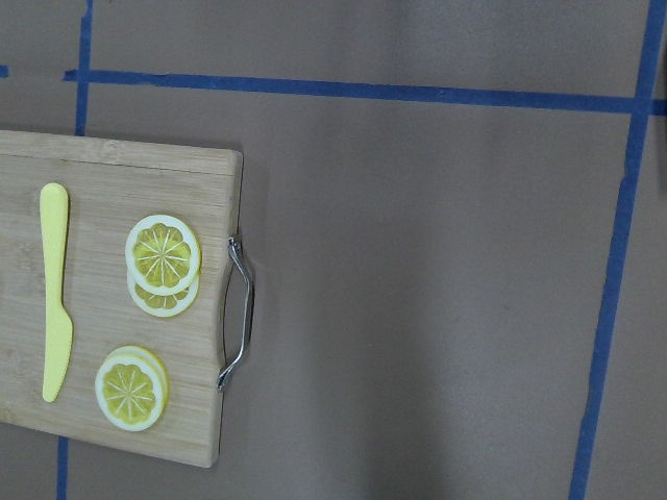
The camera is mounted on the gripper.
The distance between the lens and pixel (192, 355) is 358 mm.
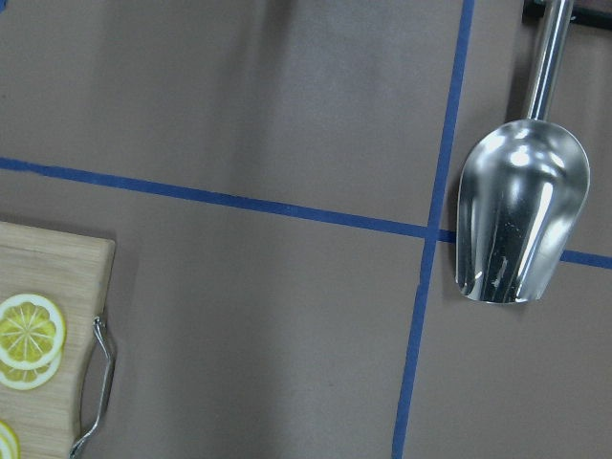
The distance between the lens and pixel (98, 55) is 380 mm.
